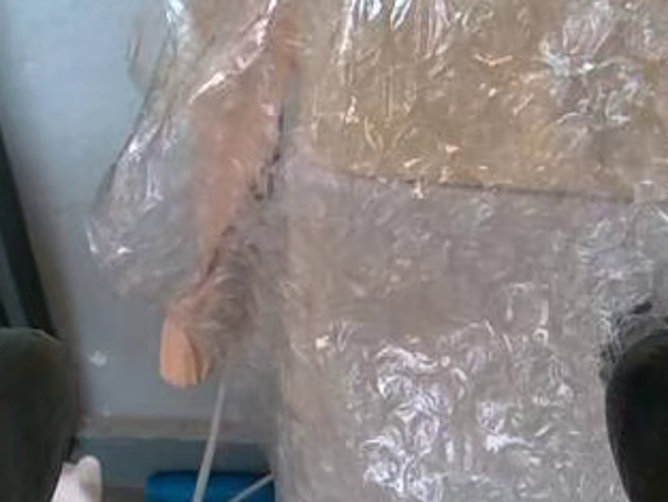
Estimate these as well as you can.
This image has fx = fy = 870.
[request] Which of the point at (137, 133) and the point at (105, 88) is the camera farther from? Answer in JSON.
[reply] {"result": "point at (105, 88)"}
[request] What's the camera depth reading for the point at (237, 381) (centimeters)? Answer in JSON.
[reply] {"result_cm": 22.8}
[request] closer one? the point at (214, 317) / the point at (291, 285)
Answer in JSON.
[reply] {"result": "point at (291, 285)"}
